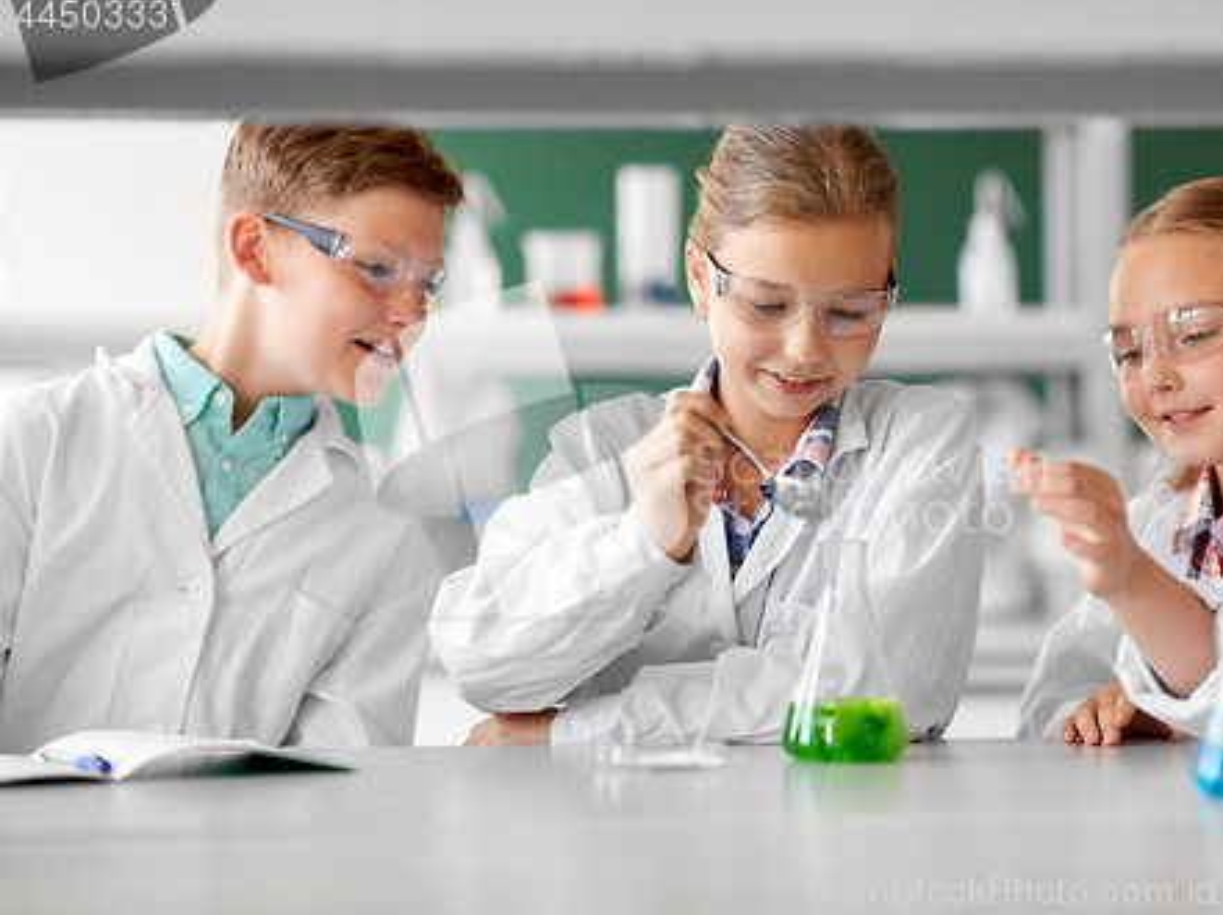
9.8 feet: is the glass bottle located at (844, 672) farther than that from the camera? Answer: no
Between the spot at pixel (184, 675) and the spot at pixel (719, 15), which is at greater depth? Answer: the spot at pixel (184, 675)
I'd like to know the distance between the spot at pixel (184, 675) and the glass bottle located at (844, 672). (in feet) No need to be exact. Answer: 2 feet
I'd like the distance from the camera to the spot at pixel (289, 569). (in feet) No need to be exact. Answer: 5 feet
